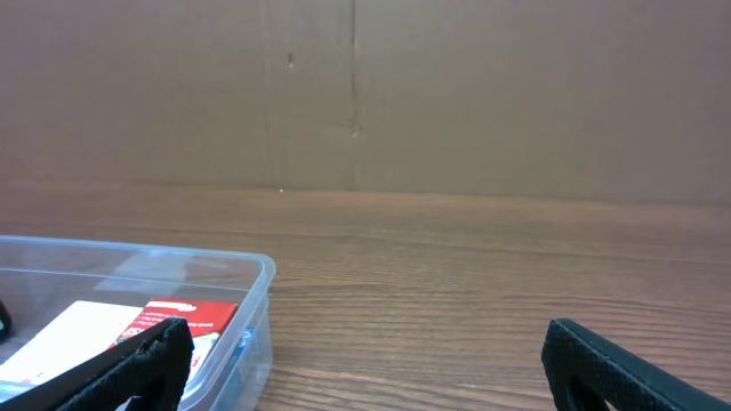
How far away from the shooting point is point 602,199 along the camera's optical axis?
603 millimetres

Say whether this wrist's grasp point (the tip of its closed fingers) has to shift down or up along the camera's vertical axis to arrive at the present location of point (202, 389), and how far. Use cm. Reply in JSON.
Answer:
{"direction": "down", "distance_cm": 6.1}

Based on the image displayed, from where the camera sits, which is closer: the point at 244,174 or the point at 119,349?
the point at 119,349

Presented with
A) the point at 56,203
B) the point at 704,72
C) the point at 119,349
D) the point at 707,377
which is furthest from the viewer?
the point at 56,203

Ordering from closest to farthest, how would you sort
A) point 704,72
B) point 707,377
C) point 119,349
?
point 119,349
point 707,377
point 704,72

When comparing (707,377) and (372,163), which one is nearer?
(707,377)

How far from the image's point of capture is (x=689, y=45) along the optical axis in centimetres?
51.5

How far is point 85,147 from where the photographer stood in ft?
2.262

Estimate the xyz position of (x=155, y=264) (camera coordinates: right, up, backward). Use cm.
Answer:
(-17.4, -5.1, -31.0)

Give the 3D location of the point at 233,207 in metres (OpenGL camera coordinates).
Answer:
(-0.208, -0.005, -0.599)

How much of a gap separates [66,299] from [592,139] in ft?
2.326

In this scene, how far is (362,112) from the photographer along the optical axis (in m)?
0.606

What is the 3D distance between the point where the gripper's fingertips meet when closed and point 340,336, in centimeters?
26.7

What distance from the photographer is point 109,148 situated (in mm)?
685

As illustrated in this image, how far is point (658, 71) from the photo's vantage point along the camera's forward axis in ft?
1.743

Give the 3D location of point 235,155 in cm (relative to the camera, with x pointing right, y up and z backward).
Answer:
(-22.5, 8.6, -66.0)

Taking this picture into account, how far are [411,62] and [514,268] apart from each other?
1.109 feet

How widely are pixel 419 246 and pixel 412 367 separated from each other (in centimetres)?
19.4

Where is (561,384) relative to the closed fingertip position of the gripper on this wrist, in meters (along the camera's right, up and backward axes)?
(0.047, -0.007, 0.009)

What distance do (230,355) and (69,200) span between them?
603 mm

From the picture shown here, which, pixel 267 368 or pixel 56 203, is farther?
pixel 56 203

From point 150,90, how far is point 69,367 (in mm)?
504

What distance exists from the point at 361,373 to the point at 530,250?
0.281m

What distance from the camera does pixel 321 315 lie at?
0.370 meters

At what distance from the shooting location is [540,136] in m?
0.585

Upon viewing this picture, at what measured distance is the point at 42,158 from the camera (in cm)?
70.9

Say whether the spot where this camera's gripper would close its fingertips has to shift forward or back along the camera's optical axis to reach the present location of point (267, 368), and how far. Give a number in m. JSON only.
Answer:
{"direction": "forward", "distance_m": 0.211}
